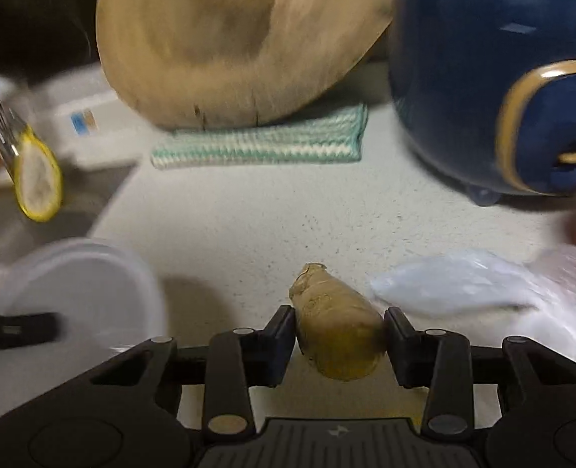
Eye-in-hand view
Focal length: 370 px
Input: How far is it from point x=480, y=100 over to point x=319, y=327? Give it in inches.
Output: I get 7.0 in.
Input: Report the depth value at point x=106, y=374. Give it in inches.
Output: Depth: 3.0 in.
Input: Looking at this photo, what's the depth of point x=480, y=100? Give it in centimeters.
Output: Approximately 20.1 cm.
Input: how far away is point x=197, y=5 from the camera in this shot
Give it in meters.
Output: Somewhere near 0.347 m.
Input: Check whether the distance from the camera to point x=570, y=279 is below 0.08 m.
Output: nope
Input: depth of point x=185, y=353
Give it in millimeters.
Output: Somewhere near 90 mm.
